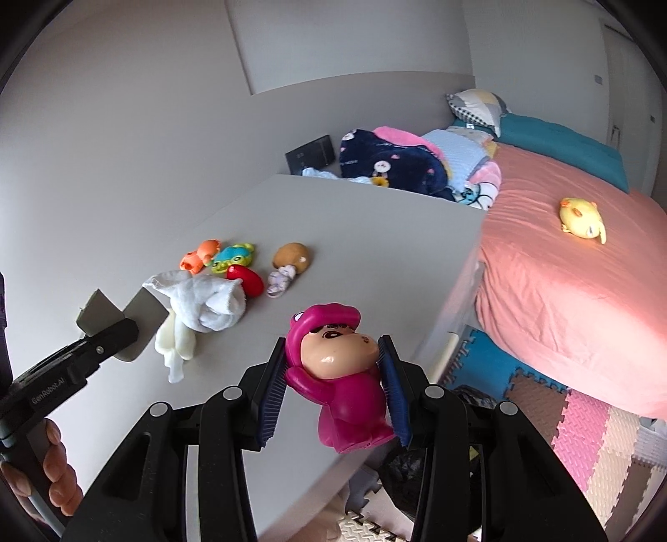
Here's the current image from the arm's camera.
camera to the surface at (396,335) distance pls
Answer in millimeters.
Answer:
223mm
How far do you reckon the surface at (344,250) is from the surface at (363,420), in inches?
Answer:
9.9in
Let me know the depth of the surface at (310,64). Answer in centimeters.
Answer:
51.7cm
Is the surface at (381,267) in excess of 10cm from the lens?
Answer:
yes
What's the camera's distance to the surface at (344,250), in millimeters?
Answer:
321mm
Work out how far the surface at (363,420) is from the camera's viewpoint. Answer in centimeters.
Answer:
8.8cm
